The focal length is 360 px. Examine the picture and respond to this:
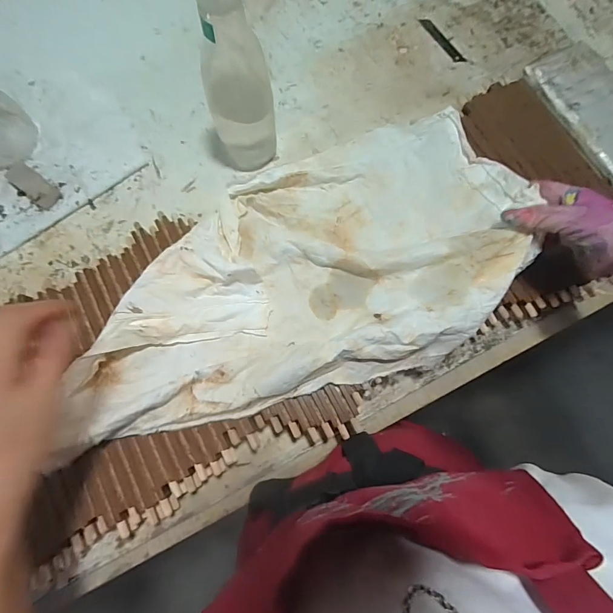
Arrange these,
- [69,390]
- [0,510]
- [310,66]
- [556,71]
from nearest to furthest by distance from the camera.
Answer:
[0,510], [69,390], [556,71], [310,66]

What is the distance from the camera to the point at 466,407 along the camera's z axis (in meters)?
1.26

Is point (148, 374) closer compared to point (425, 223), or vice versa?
point (148, 374)

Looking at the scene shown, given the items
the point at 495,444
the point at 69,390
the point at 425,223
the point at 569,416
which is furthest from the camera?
the point at 569,416

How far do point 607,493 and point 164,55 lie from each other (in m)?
0.73

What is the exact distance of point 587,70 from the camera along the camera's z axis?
0.49 m

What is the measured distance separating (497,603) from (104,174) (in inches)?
23.49

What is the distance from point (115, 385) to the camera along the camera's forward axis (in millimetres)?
388

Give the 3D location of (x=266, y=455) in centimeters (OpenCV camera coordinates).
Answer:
(-4.7, 17.5, 42.4)

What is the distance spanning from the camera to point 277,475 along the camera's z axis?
1.400 feet

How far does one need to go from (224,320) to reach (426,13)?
60.8cm

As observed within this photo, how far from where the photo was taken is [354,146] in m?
0.46

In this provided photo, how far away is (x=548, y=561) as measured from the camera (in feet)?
0.54

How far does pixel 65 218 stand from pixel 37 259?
0.07 m

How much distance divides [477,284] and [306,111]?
1.189 ft

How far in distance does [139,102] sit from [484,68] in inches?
21.14

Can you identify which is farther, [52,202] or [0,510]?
[52,202]

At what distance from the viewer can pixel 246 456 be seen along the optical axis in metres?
0.42

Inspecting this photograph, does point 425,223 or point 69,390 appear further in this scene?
point 425,223

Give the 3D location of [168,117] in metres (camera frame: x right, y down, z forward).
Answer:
(-0.207, -0.283, 0.540)

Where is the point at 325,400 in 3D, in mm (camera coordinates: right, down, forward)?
(21, 102, 392)

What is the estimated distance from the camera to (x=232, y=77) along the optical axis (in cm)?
39.5

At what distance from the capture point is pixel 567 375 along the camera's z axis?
4.681 feet
